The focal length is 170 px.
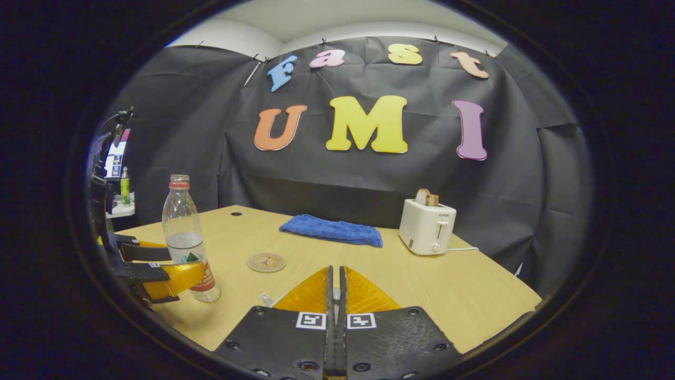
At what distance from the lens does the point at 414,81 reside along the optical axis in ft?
1.875

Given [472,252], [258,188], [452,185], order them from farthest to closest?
[258,188] → [452,185] → [472,252]

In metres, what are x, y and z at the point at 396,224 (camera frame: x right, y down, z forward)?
(0.242, 0.146, 0.679)

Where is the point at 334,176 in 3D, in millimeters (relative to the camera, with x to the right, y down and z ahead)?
(-22, -88, 721)

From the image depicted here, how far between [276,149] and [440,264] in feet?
2.903

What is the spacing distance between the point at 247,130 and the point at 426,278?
113.7 cm

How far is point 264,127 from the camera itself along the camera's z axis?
2.692 ft

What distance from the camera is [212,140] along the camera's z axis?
2.450 ft

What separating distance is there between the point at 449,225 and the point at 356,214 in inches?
15.62

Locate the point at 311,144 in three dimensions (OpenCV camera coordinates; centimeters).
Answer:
(-13.0, -26.3, 75.0)

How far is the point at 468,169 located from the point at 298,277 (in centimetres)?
71.5

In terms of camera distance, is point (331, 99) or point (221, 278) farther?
point (331, 99)

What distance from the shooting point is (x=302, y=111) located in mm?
768

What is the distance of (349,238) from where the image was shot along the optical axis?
0.530 m

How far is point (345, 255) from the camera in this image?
1.435ft

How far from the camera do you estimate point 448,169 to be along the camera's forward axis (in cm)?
56.5

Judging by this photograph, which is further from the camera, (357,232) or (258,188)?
(258,188)

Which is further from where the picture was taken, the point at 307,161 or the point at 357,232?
the point at 307,161

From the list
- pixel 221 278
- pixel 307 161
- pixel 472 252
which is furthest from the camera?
pixel 307 161

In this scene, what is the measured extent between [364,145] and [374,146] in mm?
44

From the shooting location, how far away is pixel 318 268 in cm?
35.1

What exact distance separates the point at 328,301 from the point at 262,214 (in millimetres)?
738

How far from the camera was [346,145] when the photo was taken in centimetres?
71.2
